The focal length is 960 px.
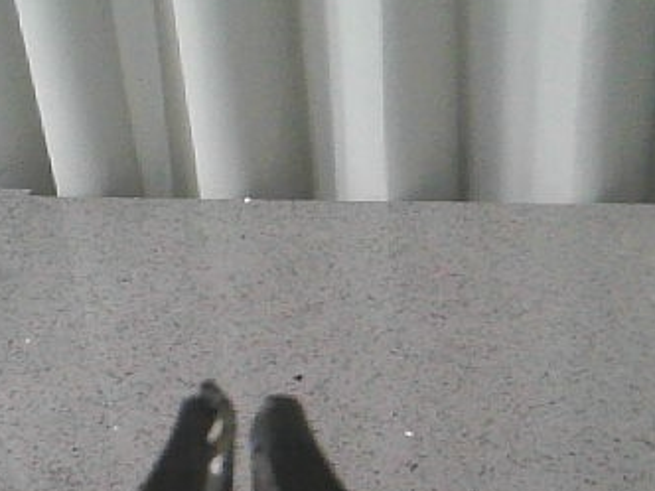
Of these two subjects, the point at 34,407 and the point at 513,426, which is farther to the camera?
the point at 34,407

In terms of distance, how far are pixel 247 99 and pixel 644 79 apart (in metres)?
0.27

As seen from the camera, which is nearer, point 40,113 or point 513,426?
point 513,426

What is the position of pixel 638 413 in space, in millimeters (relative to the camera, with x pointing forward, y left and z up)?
(505, -153, -83)

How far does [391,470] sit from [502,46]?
32.2 centimetres

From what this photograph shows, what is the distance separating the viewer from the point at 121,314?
24.09 inches

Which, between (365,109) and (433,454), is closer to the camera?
(433,454)

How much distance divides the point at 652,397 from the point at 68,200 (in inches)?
18.07

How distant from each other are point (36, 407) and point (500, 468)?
0.25 metres

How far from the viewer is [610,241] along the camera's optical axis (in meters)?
0.65

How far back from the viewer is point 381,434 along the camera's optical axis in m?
0.50

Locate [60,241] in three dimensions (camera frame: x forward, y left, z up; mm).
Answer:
(700, 197, 3)

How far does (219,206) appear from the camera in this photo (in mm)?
731

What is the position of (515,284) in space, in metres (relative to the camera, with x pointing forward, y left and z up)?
(0.610, -0.115, -0.024)

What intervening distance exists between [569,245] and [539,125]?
0.09 meters

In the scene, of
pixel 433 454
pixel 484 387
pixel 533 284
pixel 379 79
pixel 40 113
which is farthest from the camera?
pixel 40 113

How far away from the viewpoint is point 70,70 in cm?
71.9

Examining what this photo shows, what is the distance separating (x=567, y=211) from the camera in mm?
683

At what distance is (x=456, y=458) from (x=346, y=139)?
29.1cm

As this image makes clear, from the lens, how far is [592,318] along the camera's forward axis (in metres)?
0.57

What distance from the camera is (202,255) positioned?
2.194ft

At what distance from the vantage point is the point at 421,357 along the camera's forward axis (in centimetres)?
55.4

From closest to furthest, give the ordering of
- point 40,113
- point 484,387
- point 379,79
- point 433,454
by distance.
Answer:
point 433,454 → point 484,387 → point 379,79 → point 40,113
